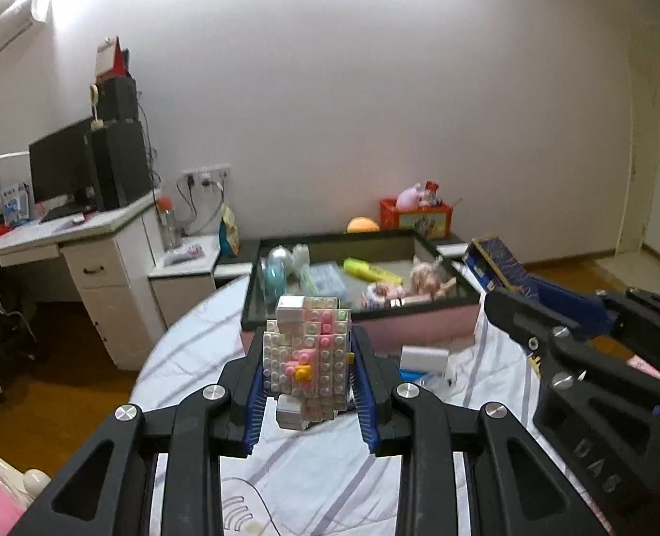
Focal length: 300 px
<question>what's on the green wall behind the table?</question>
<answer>the wall is white, not green; it has power sockets with plugs in them</answer>
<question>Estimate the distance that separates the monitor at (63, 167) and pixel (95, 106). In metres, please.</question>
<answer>0.44</answer>
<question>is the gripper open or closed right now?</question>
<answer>it's closed around a block-built toy.</answer>
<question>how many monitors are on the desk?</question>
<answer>there's one monitor on the desk.</answer>
